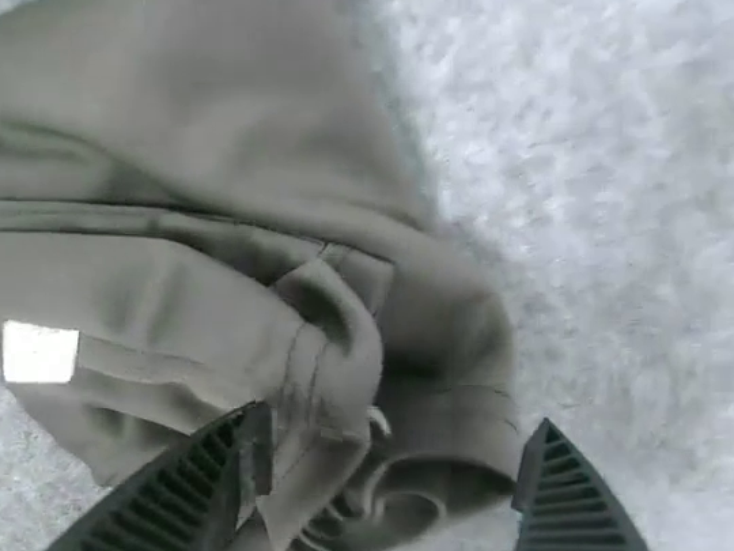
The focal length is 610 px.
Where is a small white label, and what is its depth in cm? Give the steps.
Pixel: (41, 353)
Endpoints: (2, 351), (77, 354)
Size in the image = sqrt((77 - 2)**2 + (354 - 351)**2) = 75 px
True size ~ 1.9 cm
Depth = focal length * true size / size in the image = 610 * 1.9 / 75 = 15.5 cm
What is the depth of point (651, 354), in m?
0.20
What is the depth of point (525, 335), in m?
0.19
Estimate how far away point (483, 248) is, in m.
0.18
